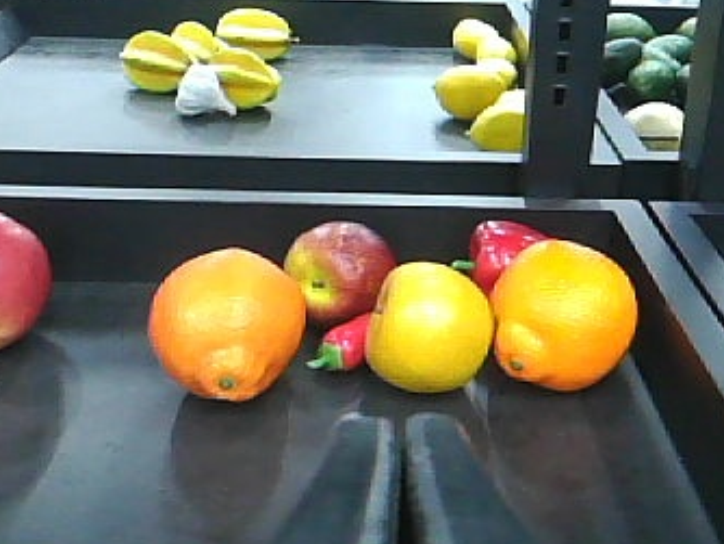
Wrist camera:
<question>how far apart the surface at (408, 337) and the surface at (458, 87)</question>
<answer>61.0cm</answer>
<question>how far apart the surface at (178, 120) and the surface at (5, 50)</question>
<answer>39.2cm</answer>
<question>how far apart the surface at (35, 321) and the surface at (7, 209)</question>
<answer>11.3cm</answer>
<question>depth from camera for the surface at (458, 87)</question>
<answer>119.9cm</answer>
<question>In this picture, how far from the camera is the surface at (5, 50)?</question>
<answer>146.2cm</answer>
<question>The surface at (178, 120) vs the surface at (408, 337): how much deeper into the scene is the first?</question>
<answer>56.5cm</answer>
